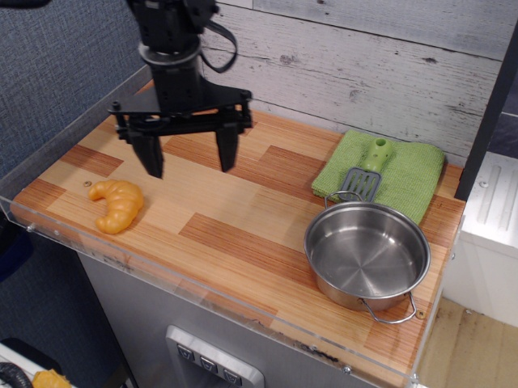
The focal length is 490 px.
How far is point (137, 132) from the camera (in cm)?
35.6
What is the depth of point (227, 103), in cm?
35.1
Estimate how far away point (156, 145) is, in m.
0.390
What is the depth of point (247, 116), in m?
0.368
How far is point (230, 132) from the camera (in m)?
0.363
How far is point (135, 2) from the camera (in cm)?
29.3
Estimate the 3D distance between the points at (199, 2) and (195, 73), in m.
0.051
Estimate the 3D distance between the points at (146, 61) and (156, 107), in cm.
4.3
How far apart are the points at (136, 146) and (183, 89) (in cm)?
6.1
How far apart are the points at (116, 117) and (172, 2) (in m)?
0.104
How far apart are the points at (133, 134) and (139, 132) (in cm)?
0.5
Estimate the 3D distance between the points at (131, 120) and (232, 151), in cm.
7.8
